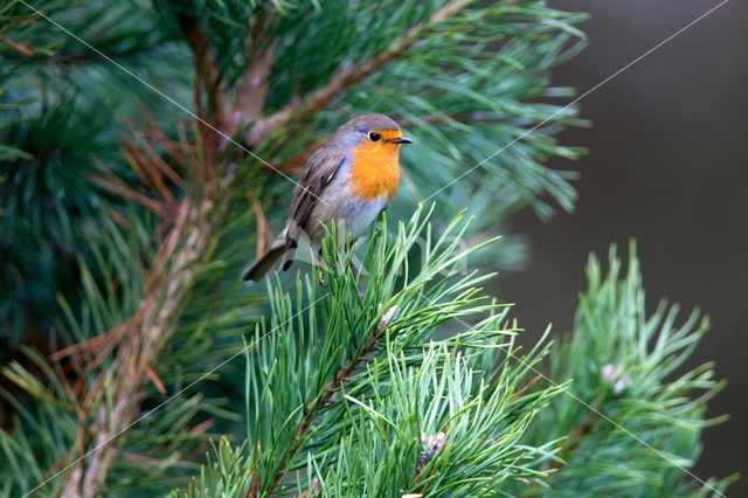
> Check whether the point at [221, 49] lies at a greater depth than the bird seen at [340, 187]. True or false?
false
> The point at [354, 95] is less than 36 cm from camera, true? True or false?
false
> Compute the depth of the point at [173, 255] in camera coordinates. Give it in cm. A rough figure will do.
The point at [173, 255] sits about 73 cm away.
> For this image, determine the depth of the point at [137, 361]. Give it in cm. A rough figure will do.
About 71 cm.
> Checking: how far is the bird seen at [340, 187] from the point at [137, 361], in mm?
It comes to 221 mm.
